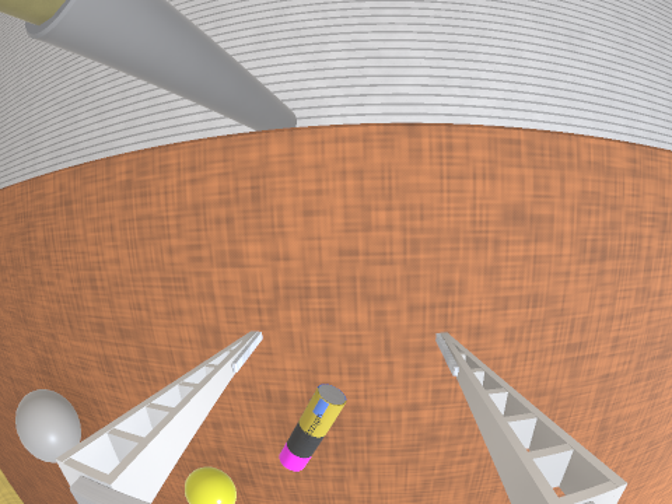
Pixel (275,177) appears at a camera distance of 6.6 inches.
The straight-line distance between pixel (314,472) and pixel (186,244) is 6.9 inches.
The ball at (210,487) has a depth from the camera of 7.3 inches.
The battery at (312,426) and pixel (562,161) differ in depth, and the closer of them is pixel (562,161).
